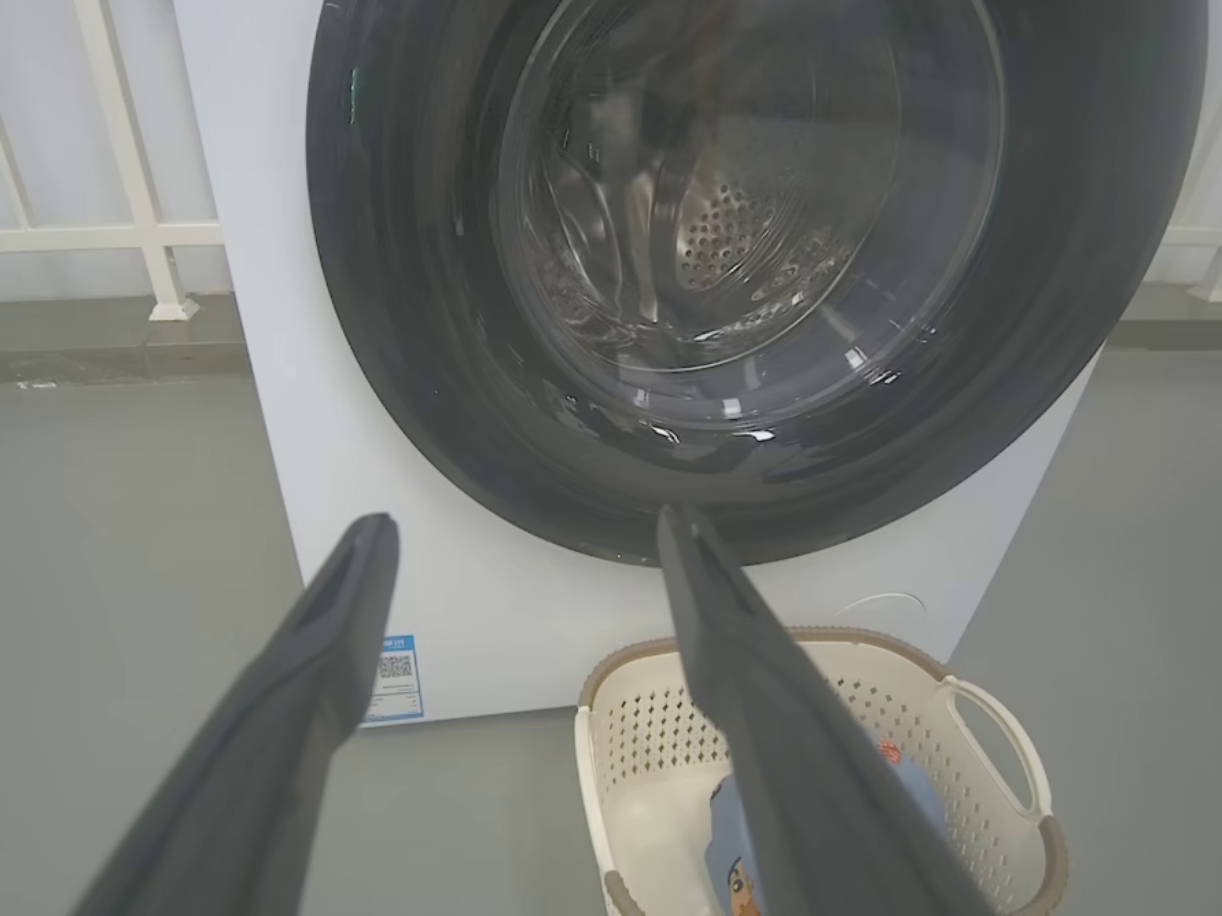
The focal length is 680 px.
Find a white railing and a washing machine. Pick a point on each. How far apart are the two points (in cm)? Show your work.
White railing: at (147, 234), depth ≈ 115.7 cm
Washing machine: at (696, 197), depth ≈ 42.2 cm
Gap across the image ≈ 82.3 cm
Depth gap = 115.7 − 42.2 = 73.5 cm
Distance = √(gap across the image² + depth gap²) = √(82.3² + 73.5²) = 110.3 cm
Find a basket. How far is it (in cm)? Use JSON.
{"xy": [654, 756], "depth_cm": 56.5}
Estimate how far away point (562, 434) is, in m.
0.426
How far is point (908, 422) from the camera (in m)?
0.445
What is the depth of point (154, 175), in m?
1.113
